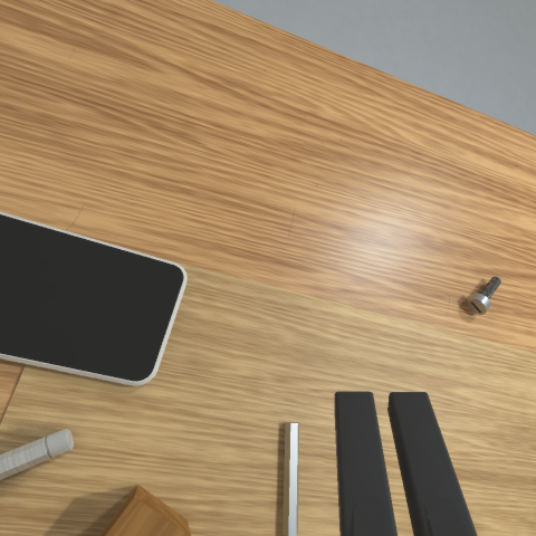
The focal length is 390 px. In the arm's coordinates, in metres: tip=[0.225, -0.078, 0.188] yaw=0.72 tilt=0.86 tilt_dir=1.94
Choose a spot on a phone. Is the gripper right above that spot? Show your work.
Phone: at (60, 298)
Spot straight below the gripper: (266, 406)
Offset right in the image ≈ -0.109 m
Offset up in the image ≈ 0.049 m
Image right, in the arm's axes = (cos(yaw), sin(yaw)) = (cos(0.72), sin(0.72)) = (0.752, 0.659)
Image up, in the arm's axes = (-sin(yaw), cos(yaw)) = (-0.659, 0.752)
Move = offset right × image right + offset up × image up = -0.109 × (0.752, 0.659) + 0.049 × (-0.659, 0.752) = (-0.114, -0.035) m
Target = tip + move = (0.225, -0.078) + (-0.114, -0.035) = (0.111, -0.113) m
Length of the move = √((-0.114)² + (-0.035)²) = 0.119 m
Lined up (within 0.02 m)? 0.119 ≥ 0.02, so no
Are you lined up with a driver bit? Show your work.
Driver bit: at (290, 479)
Spot straight below the gripper: (266, 406)
Offset right in the image ≈ 0.012 m
Offset up in the image ≈ -0.036 m
Image right, in the arm's axes = (cos(yaw), sin(yaw)) = (cos(0.72), sin(0.72)) = (0.752, 0.659)
Image up, in the arm's axes = (-sin(yaw), cos(yaw)) = (-0.659, 0.752)
Move = offset right × image right + offset up × image up = 0.012 × (0.752, 0.659) + (-0.036) × (-0.659, 0.752) = (0.033, -0.019) m
Target = tip + move = (0.225, -0.078) + (0.033, -0.019) = (0.258, -0.097) m
Length of the move = √(0.033² + (-0.019)²) = 0.038 m
Lined up (within 0.02 m)? 0.038 ≥ 0.02, so no
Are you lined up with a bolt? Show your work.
Bolt: at (481, 299)
Spot straight below the gripper: (266, 406)
Offset right in the image ≈ 0.154 m
Offset up in the image ≈ 0.075 m
Image right, in the arm's axes = (cos(yaw), sin(yaw)) = (cos(0.72), sin(0.72)) = (0.752, 0.659)
Image up, in the arm's axes = (-sin(yaw), cos(yaw)) = (-0.659, 0.752)
Move = offset right × image right + offset up × image up = 0.154 × (0.752, 0.659) + 0.075 × (-0.659, 0.752) = (0.066, 0.158) m
Target = tip + move = (0.225, -0.078) + (0.066, 0.158) = (0.291, 0.080) m
Length of the move = √(0.066² + 0.158²) = 0.171 m
Lined up (within 0.02 m)? 0.171 ≥ 0.02, so no
